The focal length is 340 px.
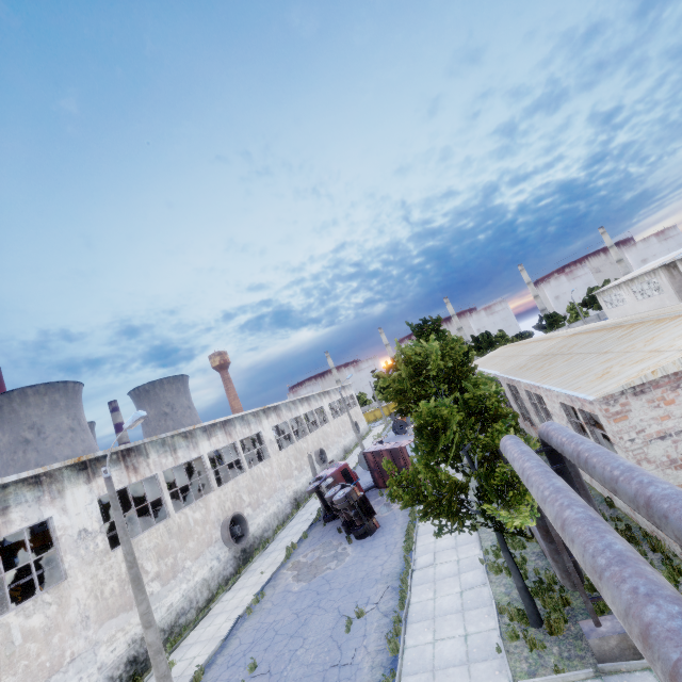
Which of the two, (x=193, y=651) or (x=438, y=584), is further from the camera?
(x=193, y=651)

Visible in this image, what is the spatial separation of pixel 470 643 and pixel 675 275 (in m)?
46.4

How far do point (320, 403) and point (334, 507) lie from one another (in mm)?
24864

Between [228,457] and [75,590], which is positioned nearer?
[75,590]

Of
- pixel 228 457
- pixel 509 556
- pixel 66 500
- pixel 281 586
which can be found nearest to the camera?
pixel 509 556

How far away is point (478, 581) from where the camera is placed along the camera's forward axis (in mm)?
12289

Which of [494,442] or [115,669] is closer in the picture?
[494,442]

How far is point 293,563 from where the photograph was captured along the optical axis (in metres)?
20.5

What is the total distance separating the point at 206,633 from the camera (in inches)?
651

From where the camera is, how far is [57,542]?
14.5 meters

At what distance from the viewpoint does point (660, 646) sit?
8.42 feet

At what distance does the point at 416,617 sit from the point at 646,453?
9.17 metres

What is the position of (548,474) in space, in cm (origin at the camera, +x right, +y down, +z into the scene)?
(358, 231, 589)

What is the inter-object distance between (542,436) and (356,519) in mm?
14918

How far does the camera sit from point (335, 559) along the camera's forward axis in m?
18.6

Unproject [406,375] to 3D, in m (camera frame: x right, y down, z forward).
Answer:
(1.94, 1.02, 10.09)

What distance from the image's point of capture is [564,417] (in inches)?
589

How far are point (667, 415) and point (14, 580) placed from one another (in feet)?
136

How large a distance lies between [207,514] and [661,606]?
79.4 ft

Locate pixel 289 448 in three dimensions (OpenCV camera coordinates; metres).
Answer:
(-5.35, 11.09, 35.31)

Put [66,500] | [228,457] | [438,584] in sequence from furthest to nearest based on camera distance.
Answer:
1. [228,457]
2. [66,500]
3. [438,584]

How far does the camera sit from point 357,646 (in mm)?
11648

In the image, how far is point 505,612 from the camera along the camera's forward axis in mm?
10477
